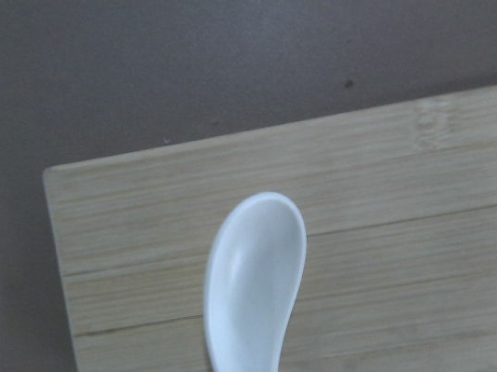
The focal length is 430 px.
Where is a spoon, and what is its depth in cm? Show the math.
Pixel: (256, 260)
Edge pixels: (204, 312), (286, 325)
Size in the image = √((286 - 204)² + (325 - 312)²) = 83 px
Physical size ≈ 2.9 cm
Distance from the camera = focal length × physical size / size in the image = 430 × 2.9 / 83 = 15.0 cm
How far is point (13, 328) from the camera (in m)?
0.179
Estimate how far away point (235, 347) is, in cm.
15.2
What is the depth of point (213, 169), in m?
0.157
